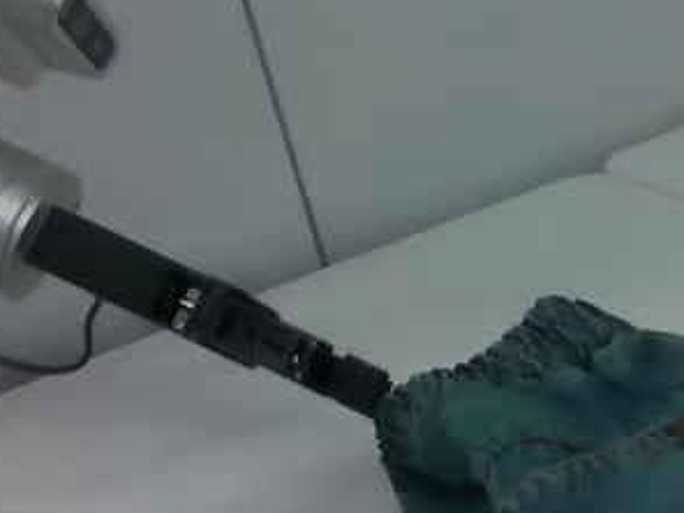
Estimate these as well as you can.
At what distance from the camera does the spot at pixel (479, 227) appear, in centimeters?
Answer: 89.2 cm
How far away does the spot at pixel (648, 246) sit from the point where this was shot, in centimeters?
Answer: 78.2 cm
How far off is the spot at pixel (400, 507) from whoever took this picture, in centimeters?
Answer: 58.8 cm
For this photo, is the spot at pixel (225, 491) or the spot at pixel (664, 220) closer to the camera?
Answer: the spot at pixel (225, 491)
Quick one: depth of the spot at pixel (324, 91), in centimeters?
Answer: 85.3 cm
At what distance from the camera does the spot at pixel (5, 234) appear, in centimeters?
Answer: 50.5 cm
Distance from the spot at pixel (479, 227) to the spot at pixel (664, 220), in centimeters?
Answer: 12.9 cm
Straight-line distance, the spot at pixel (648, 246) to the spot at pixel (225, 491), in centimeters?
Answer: 28.2 cm
